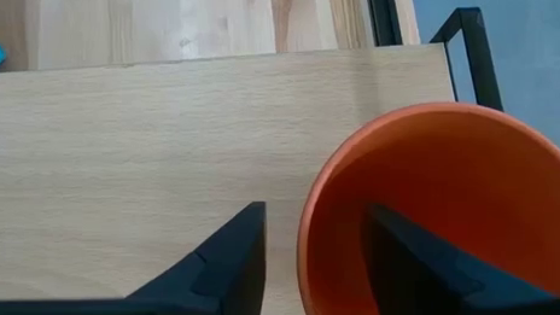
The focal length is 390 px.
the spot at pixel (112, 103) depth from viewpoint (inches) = 8.2
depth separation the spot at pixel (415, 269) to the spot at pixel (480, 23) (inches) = 4.6
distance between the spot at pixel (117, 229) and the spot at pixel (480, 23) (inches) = 8.1
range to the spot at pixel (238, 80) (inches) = 8.4
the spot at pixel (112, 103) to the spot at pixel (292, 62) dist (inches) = 3.9
